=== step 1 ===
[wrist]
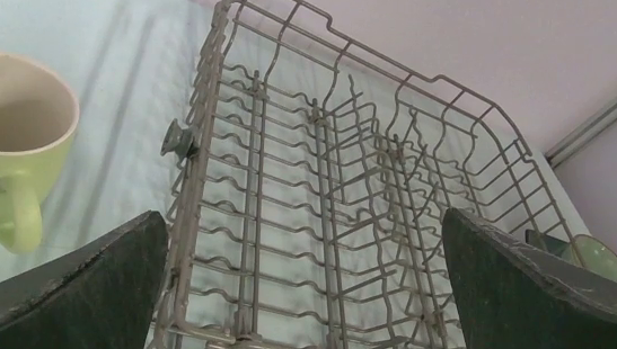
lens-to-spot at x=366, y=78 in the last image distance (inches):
29
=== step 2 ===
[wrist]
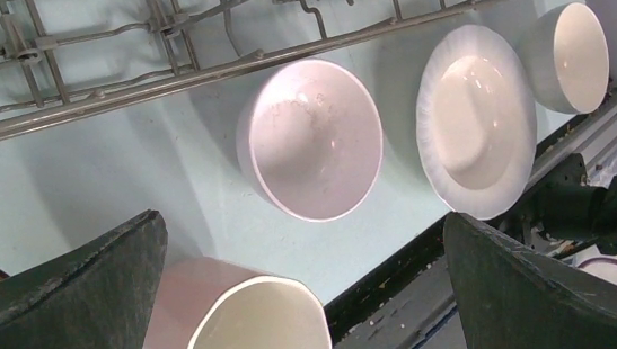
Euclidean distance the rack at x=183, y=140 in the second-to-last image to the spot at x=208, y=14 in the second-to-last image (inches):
13
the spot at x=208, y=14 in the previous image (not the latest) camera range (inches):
25
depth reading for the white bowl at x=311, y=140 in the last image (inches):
15
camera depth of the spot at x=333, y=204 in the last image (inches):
14
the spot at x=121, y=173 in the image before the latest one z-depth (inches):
16
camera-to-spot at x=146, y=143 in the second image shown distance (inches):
12
